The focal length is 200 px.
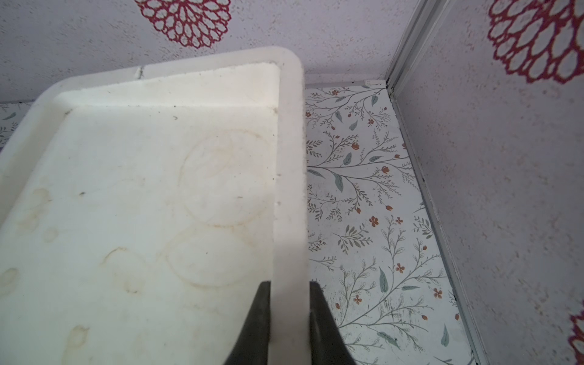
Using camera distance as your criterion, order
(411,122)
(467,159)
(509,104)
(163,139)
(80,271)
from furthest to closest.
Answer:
(411,122)
(467,159)
(509,104)
(163,139)
(80,271)

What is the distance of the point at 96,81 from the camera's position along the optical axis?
161 mm

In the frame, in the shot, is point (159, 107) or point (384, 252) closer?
point (159, 107)

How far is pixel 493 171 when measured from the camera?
0.31 m

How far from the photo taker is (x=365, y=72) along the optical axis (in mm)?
524

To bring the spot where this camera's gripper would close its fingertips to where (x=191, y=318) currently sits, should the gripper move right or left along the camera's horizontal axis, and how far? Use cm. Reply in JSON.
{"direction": "left", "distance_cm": 5.1}

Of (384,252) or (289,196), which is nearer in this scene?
(289,196)

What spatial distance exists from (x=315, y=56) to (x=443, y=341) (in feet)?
1.81

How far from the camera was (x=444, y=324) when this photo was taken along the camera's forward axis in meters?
0.31

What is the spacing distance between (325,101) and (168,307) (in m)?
0.47

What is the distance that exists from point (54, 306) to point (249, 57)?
176mm

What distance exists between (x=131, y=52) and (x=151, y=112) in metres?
0.43

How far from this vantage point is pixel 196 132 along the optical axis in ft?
0.49

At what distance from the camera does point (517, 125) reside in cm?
27.6

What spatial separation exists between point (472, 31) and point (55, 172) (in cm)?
54.6

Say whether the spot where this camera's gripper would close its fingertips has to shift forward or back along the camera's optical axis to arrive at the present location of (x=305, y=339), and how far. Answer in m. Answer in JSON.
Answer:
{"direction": "back", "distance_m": 0.032}

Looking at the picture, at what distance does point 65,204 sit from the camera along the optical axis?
0.451 feet

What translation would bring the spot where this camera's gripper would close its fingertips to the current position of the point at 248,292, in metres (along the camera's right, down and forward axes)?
(-0.021, 0.004, 0.010)

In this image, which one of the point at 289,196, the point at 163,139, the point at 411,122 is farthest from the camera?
the point at 411,122

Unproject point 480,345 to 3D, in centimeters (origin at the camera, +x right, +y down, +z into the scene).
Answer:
(31.8, 25.8, 34.0)

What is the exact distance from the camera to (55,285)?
0.386 ft

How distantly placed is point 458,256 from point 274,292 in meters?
0.45

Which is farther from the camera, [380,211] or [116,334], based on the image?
[380,211]

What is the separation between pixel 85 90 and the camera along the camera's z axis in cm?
16.2

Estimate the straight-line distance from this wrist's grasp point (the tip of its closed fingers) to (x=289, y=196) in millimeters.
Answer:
43

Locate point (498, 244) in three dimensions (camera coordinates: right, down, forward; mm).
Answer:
(319, 93, 311)

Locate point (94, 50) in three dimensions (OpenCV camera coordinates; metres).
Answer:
(-0.415, -0.255, 0.435)
